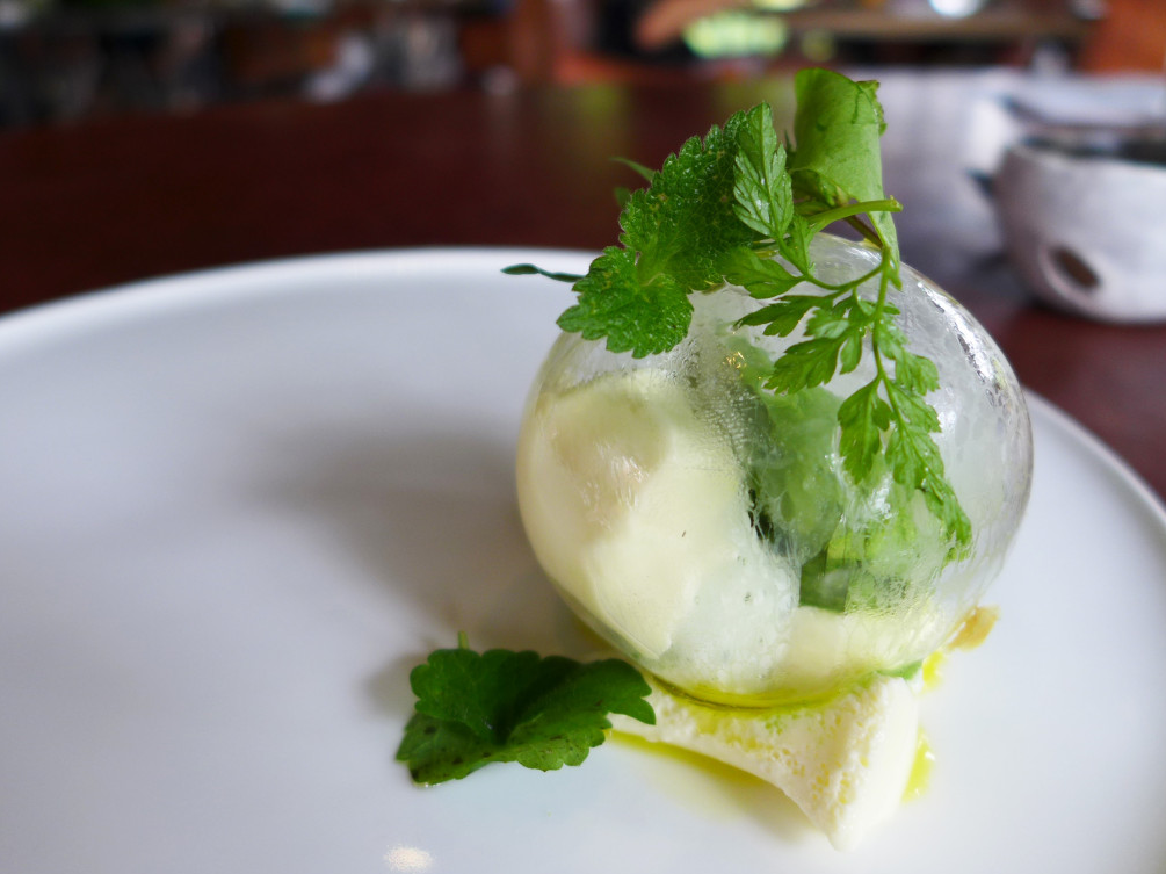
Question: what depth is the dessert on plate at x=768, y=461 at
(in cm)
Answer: 14.6

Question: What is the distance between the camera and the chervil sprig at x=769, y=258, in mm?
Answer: 149

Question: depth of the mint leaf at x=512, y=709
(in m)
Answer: 0.159

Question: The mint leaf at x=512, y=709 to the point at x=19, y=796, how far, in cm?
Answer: 6.1

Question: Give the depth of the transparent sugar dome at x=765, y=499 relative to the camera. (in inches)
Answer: 5.8

